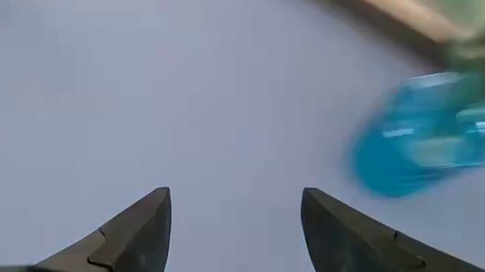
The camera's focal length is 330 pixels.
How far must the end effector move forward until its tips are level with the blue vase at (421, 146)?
Approximately 8 centimetres.
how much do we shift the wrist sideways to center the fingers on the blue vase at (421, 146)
About 11 centimetres to the right.
